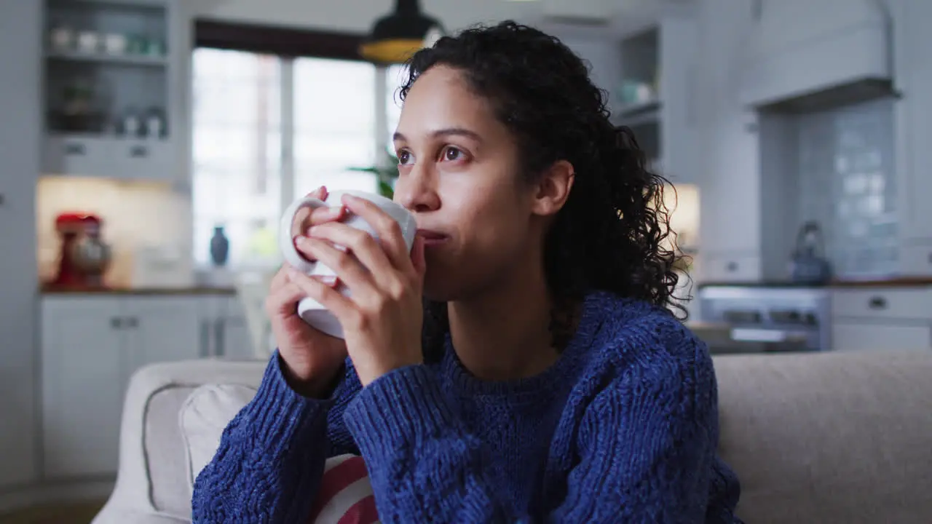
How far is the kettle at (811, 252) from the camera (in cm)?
435.9
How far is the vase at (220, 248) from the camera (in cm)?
499.6
